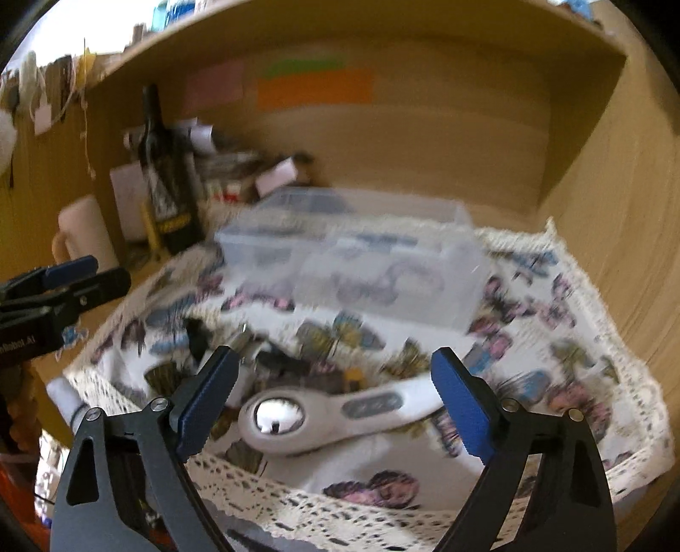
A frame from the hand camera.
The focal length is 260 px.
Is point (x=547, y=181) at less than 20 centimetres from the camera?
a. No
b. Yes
a
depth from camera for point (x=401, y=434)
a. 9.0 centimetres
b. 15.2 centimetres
b
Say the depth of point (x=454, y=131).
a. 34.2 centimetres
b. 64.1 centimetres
a
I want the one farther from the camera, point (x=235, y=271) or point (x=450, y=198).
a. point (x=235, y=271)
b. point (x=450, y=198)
b
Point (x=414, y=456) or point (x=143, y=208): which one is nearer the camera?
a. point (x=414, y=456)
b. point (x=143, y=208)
a
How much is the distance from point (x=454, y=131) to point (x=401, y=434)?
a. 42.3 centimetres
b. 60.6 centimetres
a
